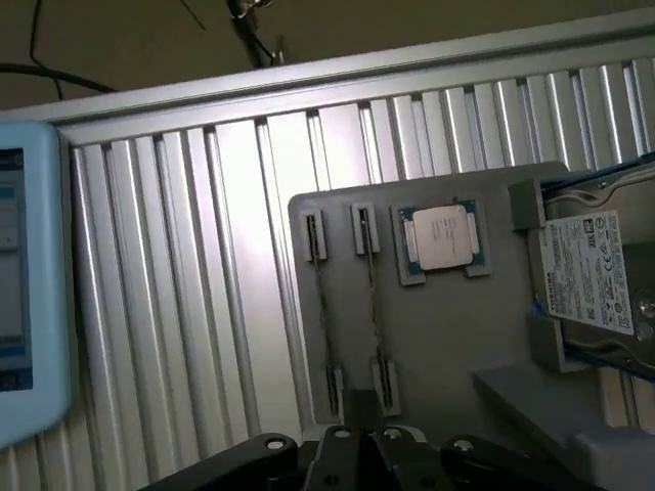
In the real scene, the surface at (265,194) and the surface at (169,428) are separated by 189 millimeters, point to point.
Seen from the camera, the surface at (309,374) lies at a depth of 292 millimeters.
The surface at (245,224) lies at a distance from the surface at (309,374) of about 121 millimeters.
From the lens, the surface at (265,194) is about 303 millimeters away.
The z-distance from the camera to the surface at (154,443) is 298 millimeters.
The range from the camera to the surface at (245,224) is 302 millimeters.
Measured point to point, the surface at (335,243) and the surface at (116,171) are 175 millimeters apart.
